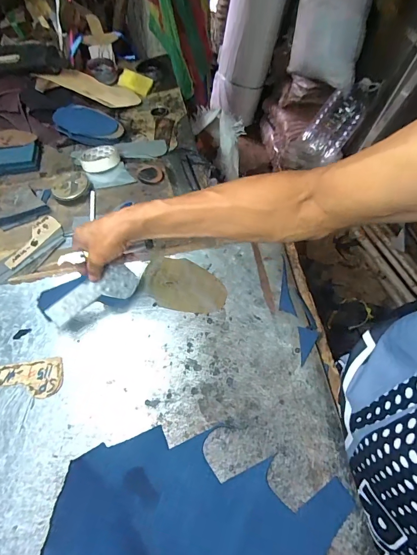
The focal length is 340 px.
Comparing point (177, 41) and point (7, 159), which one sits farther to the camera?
point (177, 41)

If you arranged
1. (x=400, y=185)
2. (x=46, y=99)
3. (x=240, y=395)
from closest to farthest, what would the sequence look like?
1. (x=400, y=185)
2. (x=240, y=395)
3. (x=46, y=99)

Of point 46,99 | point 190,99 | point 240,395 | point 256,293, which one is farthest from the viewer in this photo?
point 190,99

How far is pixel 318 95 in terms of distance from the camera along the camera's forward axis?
173.0 centimetres

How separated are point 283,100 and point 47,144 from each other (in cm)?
142.1

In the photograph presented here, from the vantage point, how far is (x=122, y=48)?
955 millimetres

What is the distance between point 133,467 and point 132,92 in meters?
0.88

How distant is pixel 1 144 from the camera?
0.77 m

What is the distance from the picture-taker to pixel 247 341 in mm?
508

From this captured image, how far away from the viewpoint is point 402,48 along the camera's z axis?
142.0 centimetres

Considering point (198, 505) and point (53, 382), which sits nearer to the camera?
point (198, 505)

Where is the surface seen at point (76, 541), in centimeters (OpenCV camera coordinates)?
(-15.2, 30.3, 38.6)

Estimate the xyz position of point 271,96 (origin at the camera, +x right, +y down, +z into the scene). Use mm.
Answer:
(348, -1004, 1874)

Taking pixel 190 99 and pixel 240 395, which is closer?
pixel 240 395

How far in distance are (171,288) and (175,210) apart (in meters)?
0.17

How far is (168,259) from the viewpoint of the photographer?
58.5 centimetres

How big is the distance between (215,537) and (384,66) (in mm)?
1834

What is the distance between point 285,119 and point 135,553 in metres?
1.94

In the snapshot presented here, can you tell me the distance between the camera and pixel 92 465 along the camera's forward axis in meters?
0.43

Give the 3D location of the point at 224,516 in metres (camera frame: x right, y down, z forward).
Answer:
(0.019, 0.293, 0.414)

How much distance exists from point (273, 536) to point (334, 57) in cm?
183.6

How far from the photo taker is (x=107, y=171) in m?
0.73

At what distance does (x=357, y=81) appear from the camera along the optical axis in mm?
1537
